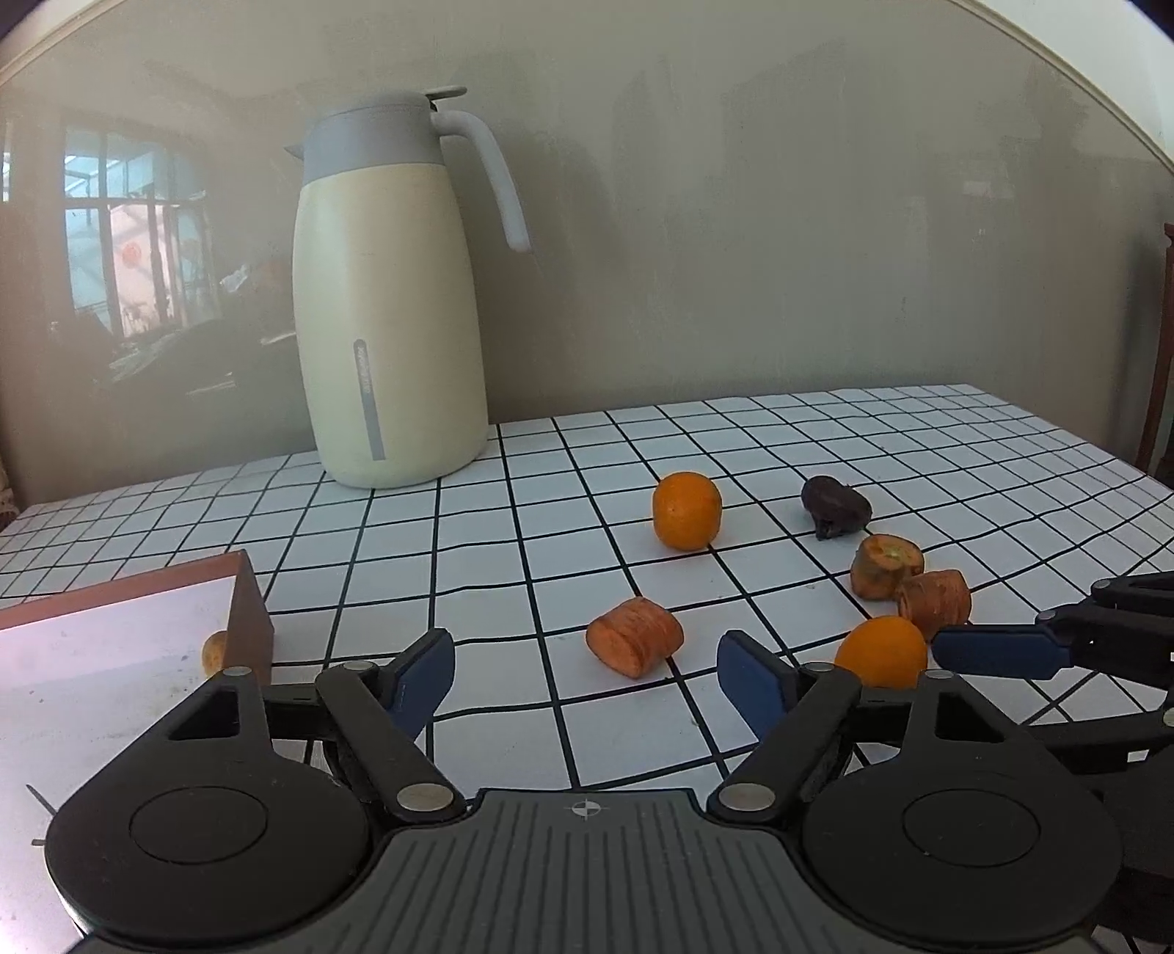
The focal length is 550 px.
gripper aperture needed for the orange seen at (687, 501)?
A: 1.3 inches
B: 0.8 inches

A: 1.3 inches

In terms of depth, which comes first from the camera: the orange seen at (687, 501) or the cream thermos jug?
A: the cream thermos jug
B: the orange

B: the orange

